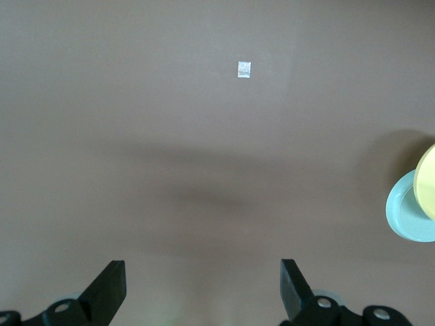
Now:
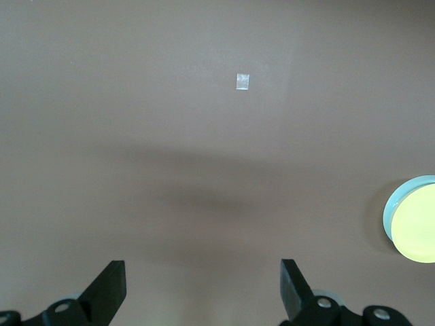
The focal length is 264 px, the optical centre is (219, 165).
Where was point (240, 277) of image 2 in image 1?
[241, 269]
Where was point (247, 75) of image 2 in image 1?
[249, 63]
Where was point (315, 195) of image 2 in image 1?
[317, 186]
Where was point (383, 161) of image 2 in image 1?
[387, 151]
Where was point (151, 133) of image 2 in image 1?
[150, 122]
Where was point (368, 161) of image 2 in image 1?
[372, 152]
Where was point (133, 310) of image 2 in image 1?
[133, 302]
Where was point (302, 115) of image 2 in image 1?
[305, 104]
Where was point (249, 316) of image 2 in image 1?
[249, 308]
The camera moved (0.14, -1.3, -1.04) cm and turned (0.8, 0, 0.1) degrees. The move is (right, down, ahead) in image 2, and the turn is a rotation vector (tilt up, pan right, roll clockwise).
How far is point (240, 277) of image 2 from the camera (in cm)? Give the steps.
In image 1: (241, 269)
Lens distortion: small
Without the rotation = (241, 269) rotated by (-0.8, 0, -0.1) degrees = (241, 273)
Parallax in y = 273 - 277 = -4 px, too small to triangulate
Estimated depth: about 62.6 cm
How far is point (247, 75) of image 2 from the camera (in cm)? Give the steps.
In image 1: (249, 63)
Lens distortion: small
Without the rotation = (249, 63) rotated by (-0.8, 0, -0.1) degrees = (249, 67)
Parallax in y = 67 - 75 = -8 px, too small to triangulate
Estimated depth: about 52.2 cm
